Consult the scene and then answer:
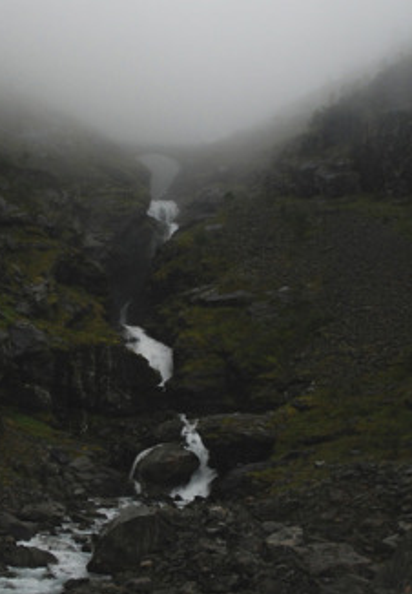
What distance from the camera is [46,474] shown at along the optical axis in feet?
103

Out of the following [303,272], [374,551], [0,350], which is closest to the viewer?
[374,551]

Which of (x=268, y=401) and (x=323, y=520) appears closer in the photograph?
(x=323, y=520)

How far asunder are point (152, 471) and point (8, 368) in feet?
37.8

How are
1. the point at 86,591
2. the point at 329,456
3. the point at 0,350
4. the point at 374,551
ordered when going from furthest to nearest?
the point at 0,350 > the point at 329,456 > the point at 374,551 > the point at 86,591

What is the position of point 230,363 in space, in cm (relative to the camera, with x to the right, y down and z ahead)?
(165, 466, 5152)

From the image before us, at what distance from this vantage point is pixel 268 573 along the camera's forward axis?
19.3m

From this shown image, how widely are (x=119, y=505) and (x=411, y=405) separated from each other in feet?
53.7

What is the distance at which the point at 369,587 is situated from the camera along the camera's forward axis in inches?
703

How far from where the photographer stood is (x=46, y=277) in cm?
6272

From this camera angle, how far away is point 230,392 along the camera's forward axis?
4912cm

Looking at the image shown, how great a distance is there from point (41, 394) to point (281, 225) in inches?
1654

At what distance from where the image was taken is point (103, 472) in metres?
34.9

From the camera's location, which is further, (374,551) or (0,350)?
(0,350)

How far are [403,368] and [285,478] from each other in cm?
1560

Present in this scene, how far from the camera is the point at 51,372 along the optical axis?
147 ft

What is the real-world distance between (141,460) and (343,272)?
32.8 meters

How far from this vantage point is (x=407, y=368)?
44.7 meters

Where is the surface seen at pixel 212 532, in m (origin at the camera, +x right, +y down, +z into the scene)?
(0.21, 7.78, 24.07)

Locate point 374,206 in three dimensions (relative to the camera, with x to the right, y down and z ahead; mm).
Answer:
(17396, -9088, 81047)

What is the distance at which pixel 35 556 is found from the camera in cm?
2043

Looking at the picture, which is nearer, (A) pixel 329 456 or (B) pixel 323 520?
(B) pixel 323 520

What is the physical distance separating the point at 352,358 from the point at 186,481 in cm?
1665
